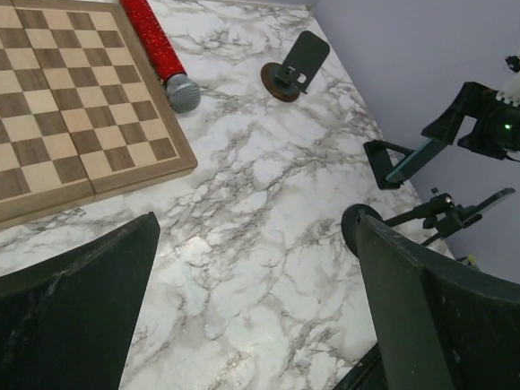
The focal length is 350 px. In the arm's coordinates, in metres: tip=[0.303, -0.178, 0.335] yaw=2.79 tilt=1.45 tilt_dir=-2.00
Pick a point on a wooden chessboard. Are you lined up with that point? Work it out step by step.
Wooden chessboard: pixel (82, 129)
Spot straight below the gripper: (106, 326)
Gap right in the picture ≈ -0.083 m
Gap up in the picture ≈ 0.212 m
Picture right, in the arm's axes = (cos(yaw), sin(yaw)) = (cos(2.79), sin(2.79)) = (-0.939, 0.344)
Picture up, in the arm's axes = (-sin(yaw), cos(yaw)) = (-0.344, -0.939)
Move = gap right × picture right + gap up × picture up = -0.083 × (-0.939, 0.344) + 0.212 × (-0.344, -0.939) = (0.005, -0.228) m
Target = tip + move = (0.303, -0.178) + (0.005, -0.228) = (0.308, -0.406) m
Length of the move = √(0.005² + (-0.228)²) = 0.228 m
Lined up (within 0.02 m)? 0.228 ≥ 0.02, so no
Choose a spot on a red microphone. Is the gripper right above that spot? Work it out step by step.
Red microphone: pixel (183, 91)
Spot straight below the gripper: (106, 326)
Gap right in the picture ≈ 0.023 m
Gap up in the picture ≈ 0.314 m
Picture right, in the arm's axes = (cos(yaw), sin(yaw)) = (cos(2.79), sin(2.79)) = (-0.939, 0.344)
Picture up, in the arm's axes = (-sin(yaw), cos(yaw)) = (-0.344, -0.939)
Move = gap right × picture right + gap up × picture up = 0.023 × (-0.939, 0.344) + 0.314 × (-0.344, -0.939) = (-0.130, -0.287) m
Target = tip + move = (0.303, -0.178) + (-0.130, -0.287) = (0.173, -0.465) m
Length of the move = √((-0.130)² + (-0.287)²) = 0.315 m
Lined up (within 0.02 m)? 0.315 ≥ 0.02, so no
